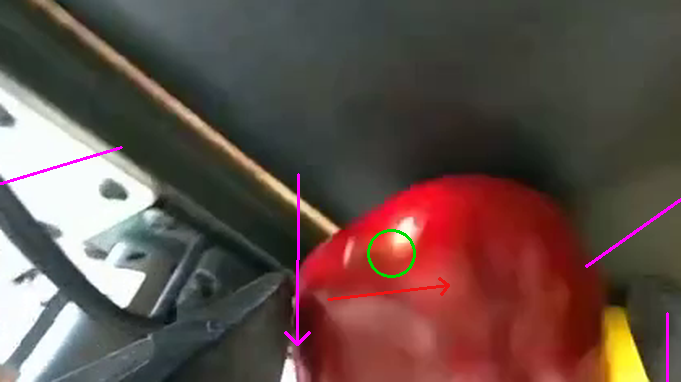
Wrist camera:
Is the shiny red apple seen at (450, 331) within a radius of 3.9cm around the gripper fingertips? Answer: Yes
